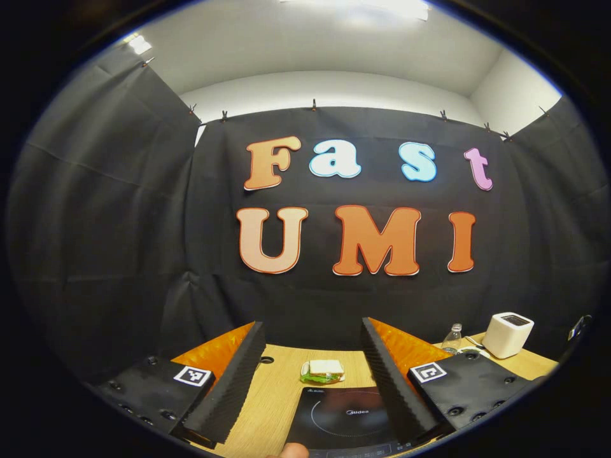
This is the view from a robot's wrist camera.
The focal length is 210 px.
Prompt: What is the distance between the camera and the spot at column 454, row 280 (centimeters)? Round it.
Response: It's roughly 68 centimeters from the lens.

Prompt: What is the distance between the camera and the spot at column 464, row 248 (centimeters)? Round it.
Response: It's roughly 69 centimeters from the lens.

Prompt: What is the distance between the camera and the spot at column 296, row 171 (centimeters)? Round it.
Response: It's roughly 89 centimeters from the lens.

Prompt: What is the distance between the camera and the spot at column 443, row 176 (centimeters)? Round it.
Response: It's roughly 76 centimeters from the lens.

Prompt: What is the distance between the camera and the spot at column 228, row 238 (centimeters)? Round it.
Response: It's roughly 89 centimeters from the lens.

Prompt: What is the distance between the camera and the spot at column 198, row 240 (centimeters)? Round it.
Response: It's roughly 87 centimeters from the lens.

